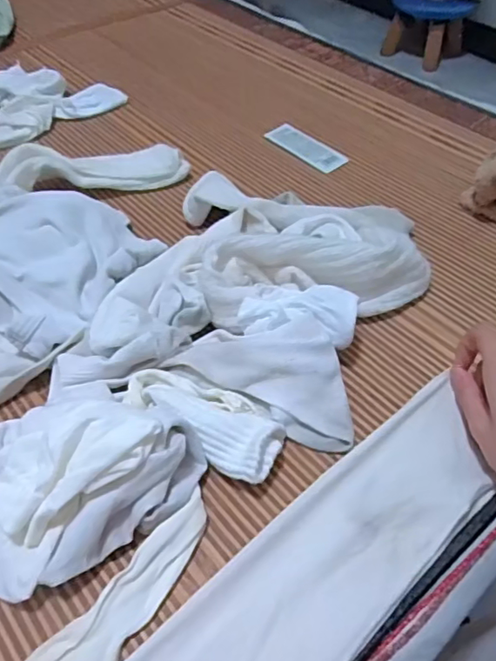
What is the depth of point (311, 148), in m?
0.669
